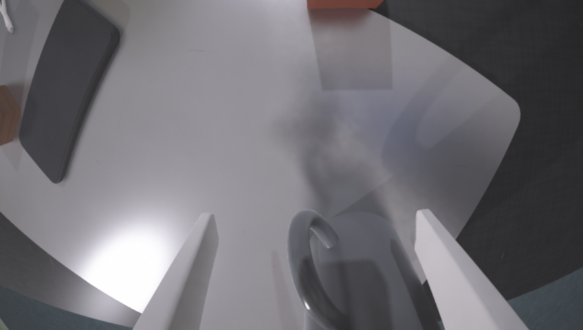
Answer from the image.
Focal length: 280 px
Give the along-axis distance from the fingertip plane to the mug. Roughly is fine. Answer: 1 centimetre
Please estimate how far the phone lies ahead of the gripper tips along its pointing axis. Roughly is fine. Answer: 10 centimetres
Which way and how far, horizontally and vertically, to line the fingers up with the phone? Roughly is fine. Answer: 18 centimetres to the left; 4 centimetres up
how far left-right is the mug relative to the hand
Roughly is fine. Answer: 2 centimetres to the right
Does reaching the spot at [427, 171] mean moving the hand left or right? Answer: Right
